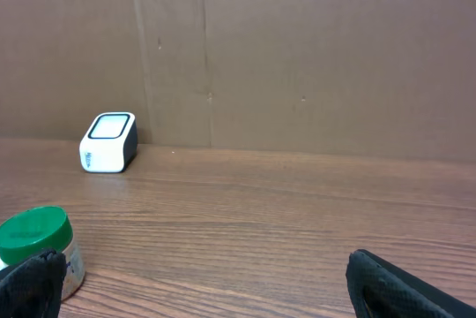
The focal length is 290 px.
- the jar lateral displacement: Left 17.3 centimeters.
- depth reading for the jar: 27.8 centimeters.
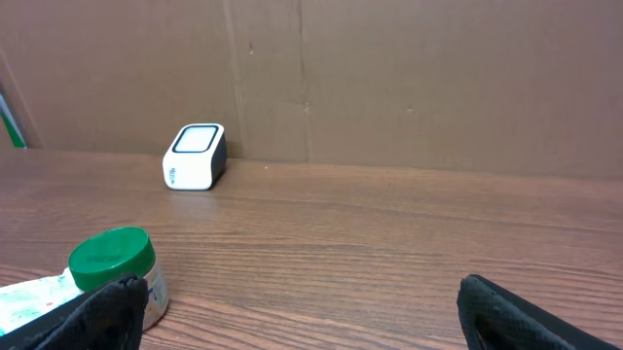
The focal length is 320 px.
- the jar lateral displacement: Left 17.3 centimeters.
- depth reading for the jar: 27.9 centimeters.
